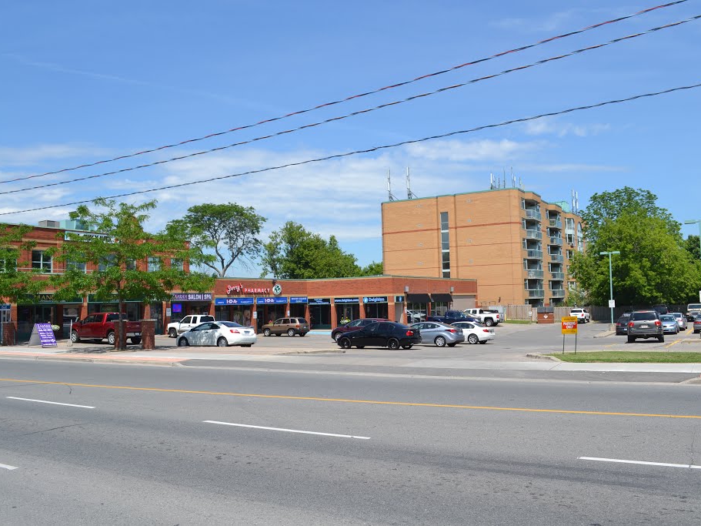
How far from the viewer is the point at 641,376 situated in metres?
16.4

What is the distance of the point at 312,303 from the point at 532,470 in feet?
170

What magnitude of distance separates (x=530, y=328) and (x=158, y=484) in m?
54.6

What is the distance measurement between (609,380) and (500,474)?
33.6 feet

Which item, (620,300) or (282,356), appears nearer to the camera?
(282,356)

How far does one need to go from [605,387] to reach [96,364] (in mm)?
19532

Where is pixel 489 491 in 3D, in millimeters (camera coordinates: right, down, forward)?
(1453, 2398, 6649)

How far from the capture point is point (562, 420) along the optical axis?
1049 centimetres

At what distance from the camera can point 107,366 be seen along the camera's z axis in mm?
24227

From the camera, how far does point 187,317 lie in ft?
153

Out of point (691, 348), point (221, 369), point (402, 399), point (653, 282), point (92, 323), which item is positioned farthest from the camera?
point (653, 282)

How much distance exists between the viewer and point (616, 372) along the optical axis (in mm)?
17387

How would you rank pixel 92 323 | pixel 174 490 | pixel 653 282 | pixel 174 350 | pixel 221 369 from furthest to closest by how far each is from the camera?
pixel 653 282 → pixel 92 323 → pixel 174 350 → pixel 221 369 → pixel 174 490

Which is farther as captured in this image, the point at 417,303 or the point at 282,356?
the point at 417,303

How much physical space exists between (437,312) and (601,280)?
22.0 meters

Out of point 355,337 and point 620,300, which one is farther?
point 620,300

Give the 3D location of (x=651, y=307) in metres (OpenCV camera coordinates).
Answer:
(33.83, 5.03, 70.88)

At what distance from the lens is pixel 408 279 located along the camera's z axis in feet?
186

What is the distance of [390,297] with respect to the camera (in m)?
54.3

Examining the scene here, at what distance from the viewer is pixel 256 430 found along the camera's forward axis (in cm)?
1035

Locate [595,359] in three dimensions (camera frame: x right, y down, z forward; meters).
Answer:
(8.17, 3.20, 21.01)

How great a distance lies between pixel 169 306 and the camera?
5285 centimetres

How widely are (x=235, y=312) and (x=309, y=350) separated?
26.4 m
